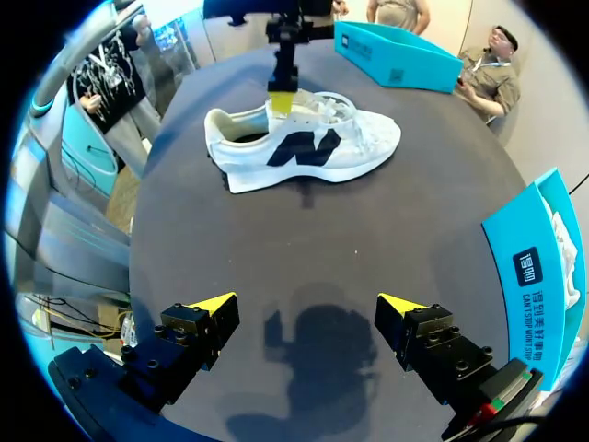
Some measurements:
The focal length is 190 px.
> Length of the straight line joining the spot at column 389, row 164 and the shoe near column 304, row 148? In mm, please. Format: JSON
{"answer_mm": 152}
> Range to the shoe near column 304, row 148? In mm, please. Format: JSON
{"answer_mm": 230}
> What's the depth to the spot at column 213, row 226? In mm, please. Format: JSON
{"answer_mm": 267}
